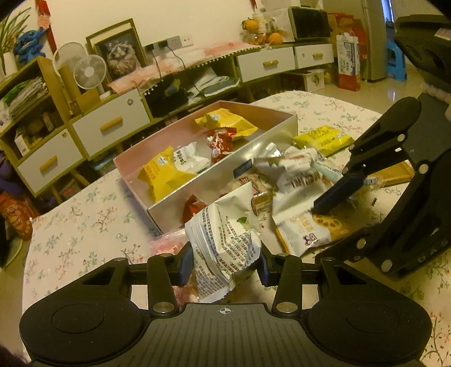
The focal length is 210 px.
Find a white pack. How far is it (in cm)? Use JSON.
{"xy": [225, 240], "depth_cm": 13.7}
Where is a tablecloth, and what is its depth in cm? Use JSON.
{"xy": [84, 226], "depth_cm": 29.6}
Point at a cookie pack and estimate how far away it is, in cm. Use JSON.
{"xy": [307, 229], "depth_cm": 18.3}
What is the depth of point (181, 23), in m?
0.98
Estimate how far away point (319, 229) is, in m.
0.18
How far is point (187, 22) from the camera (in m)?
0.99
